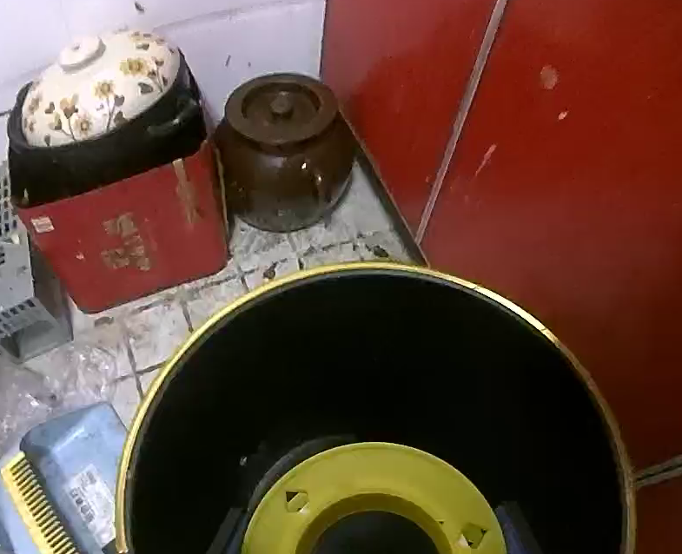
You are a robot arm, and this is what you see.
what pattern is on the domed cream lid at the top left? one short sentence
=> It has a floral pattern of yellowish flowers with dark stems and leaves.
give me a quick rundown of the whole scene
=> Looking down at a dirty tiled floor in a corner, with a white wall behind and glossy red panels on the right. A flower-lidded black pot sits in a red box next to a brown lidded jar, and a blue dustpan is at the lower left. A big round black container with a gold rim fills the foreground, with a yellow ring-shaped part in front of it.
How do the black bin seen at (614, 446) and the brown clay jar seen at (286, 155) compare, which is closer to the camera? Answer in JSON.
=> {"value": "black bin"}
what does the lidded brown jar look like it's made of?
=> glazed clay or ceramic
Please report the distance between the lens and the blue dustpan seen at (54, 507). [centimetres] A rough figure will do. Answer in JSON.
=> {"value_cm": 57}
